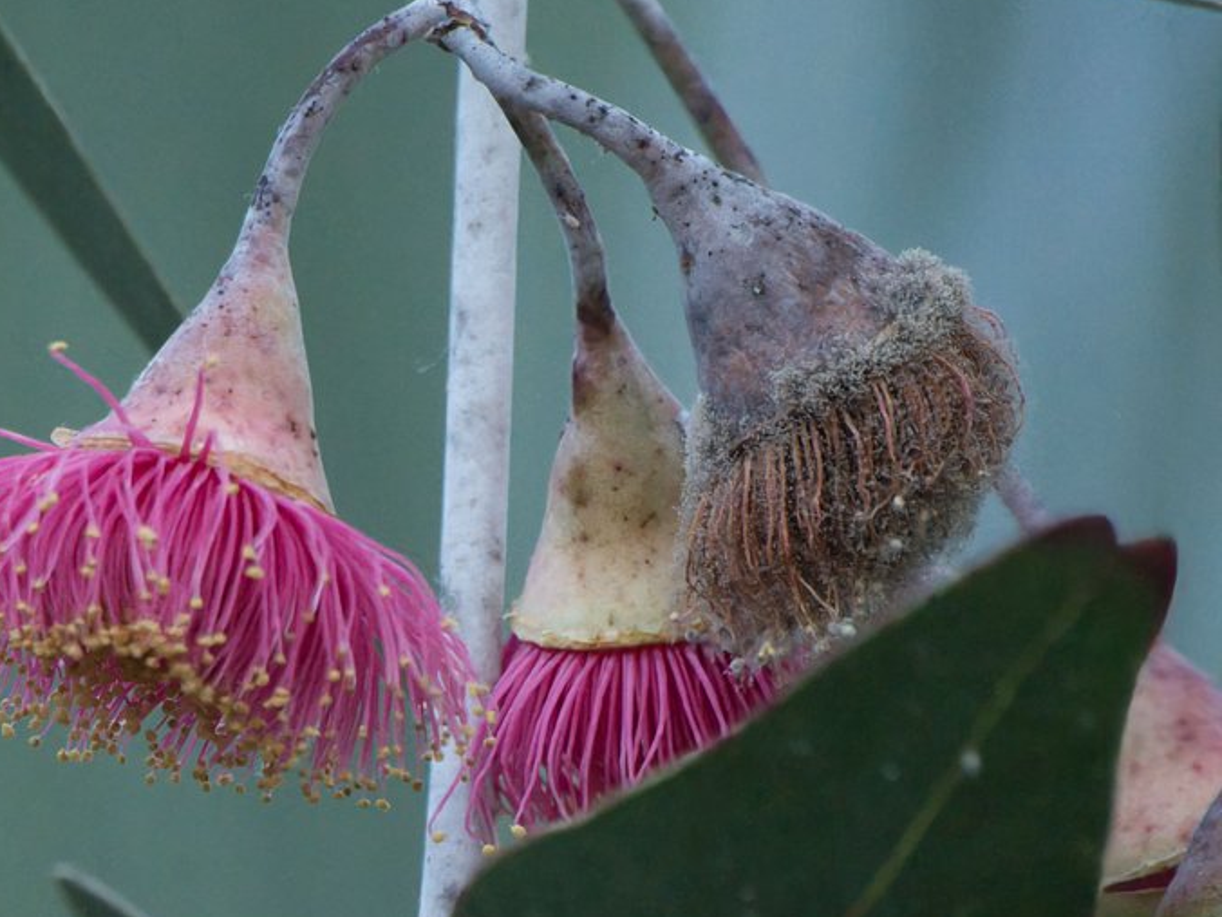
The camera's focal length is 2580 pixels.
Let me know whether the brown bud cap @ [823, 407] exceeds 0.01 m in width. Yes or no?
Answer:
Yes
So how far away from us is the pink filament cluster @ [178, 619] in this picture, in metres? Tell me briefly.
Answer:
Maybe 0.166 m.
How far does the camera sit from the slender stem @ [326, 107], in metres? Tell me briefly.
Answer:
0.166 m, roughly.
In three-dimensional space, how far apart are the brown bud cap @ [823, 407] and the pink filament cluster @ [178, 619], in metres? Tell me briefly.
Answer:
About 0.043 m.
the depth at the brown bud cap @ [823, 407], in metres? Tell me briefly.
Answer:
That's 0.163 m.
